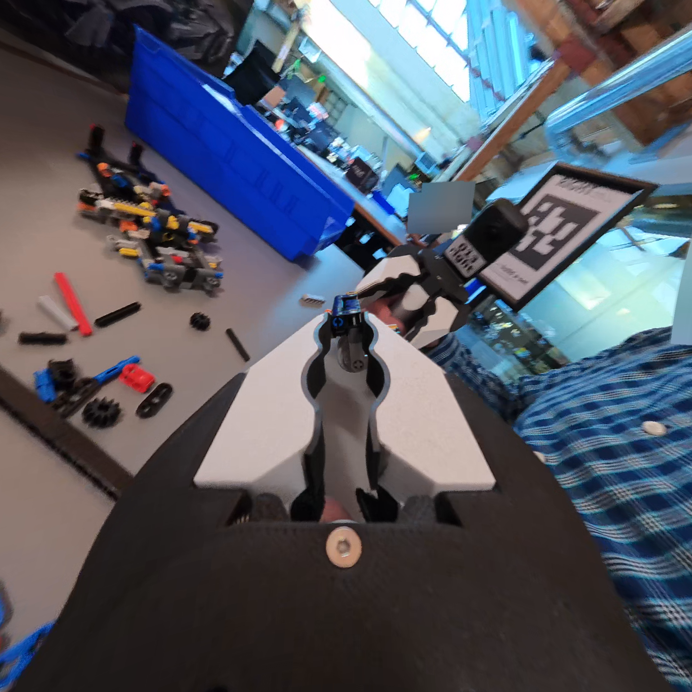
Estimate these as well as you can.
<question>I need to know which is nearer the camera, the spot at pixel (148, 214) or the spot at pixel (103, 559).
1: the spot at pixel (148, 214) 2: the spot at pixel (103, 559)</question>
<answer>2: the spot at pixel (103, 559)</answer>
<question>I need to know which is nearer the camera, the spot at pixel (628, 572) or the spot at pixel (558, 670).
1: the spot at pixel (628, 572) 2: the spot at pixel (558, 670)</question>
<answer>2: the spot at pixel (558, 670)</answer>
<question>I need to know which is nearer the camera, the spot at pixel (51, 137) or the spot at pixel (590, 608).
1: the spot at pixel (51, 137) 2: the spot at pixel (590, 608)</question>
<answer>2: the spot at pixel (590, 608)</answer>
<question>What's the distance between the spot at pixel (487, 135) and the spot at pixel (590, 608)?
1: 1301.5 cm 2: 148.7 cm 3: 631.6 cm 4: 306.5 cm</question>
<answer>3: 631.6 cm</answer>
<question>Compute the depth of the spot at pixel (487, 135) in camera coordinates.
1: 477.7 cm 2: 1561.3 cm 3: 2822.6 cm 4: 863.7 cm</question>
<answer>1: 477.7 cm</answer>
